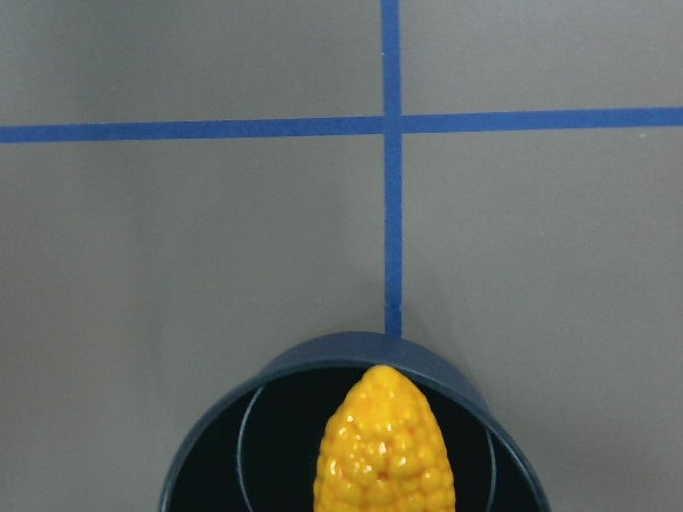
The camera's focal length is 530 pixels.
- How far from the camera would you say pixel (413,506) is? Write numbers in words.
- six inches
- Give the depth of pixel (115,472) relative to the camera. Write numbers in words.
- thirteen inches
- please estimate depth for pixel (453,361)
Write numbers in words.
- twelve inches
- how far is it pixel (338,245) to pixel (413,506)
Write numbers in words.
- seven inches
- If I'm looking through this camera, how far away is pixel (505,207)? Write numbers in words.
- eleven inches
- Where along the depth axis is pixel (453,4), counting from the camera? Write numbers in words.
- eleven inches
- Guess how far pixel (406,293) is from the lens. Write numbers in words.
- twelve inches
